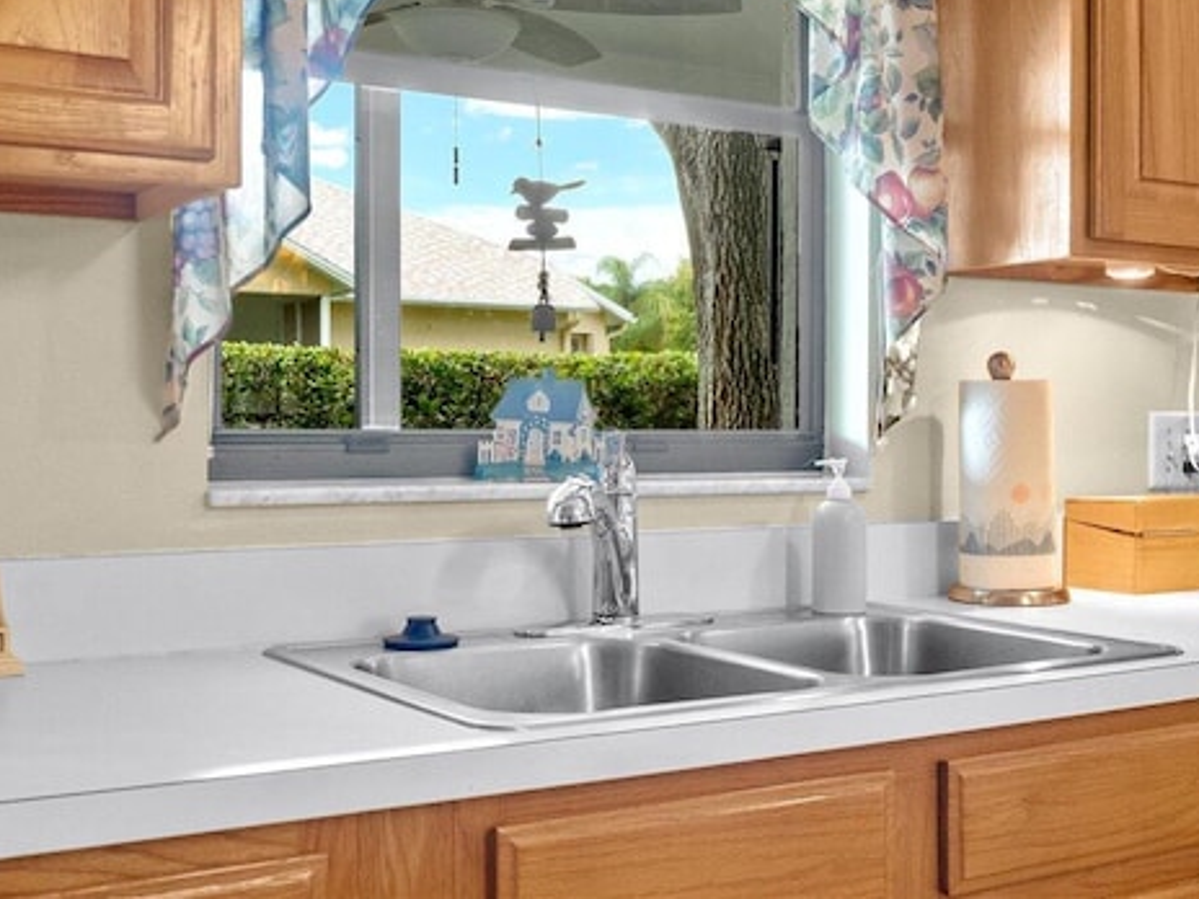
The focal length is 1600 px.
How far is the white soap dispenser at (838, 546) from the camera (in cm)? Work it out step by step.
Opposite edges: (838, 458), (837, 615)
Physical size ≈ 21.5 cm
Apparent size = √((838 − 837)² + (615 − 458)²) = 157 px
Depth = focal length × physical size ÷ apparent size = 1600 × 21.5 ÷ 157 = 219.1 cm
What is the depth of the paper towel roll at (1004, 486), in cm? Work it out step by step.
Opposite edges: (1011, 380), (1010, 591)
Physical size ≈ 30.2 cm
Apparent size = √((1011 − 1010)² + (591 − 380)²) = 211 px
Depth = focal length × physical size ÷ apparent size = 1600 × 30.2 ÷ 211 = 229.0 cm
